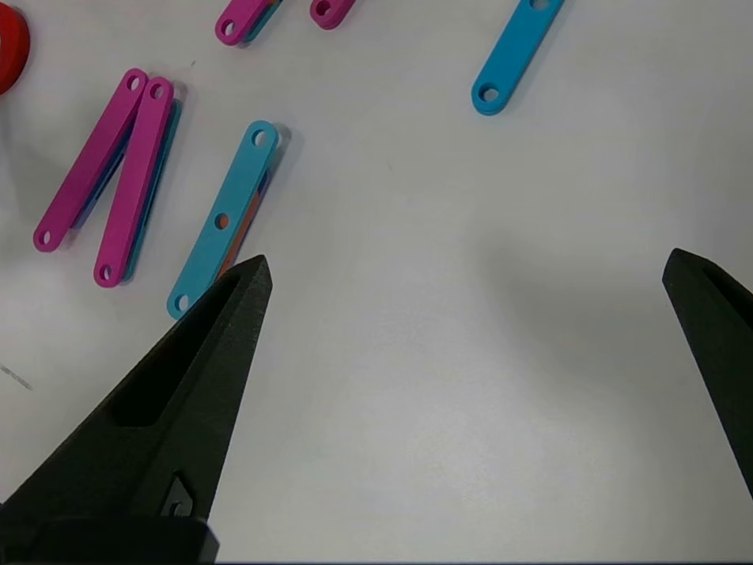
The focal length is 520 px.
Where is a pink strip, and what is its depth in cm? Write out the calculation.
Position in the image: (112, 127)
Opposite edges: (41, 251), (143, 72)
Size in pixels = sqrt((143 - 41)^2 + (251 - 72)^2) = 206 px
True size: about 12.8 cm
Distance = focal length * true size / size in pixels = 520 * 12.8 / 206 = 32.3 cm
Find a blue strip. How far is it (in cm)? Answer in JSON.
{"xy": [516, 46], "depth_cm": 24.8}
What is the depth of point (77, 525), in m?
0.060
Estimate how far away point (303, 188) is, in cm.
28.2
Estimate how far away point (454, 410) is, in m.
0.244
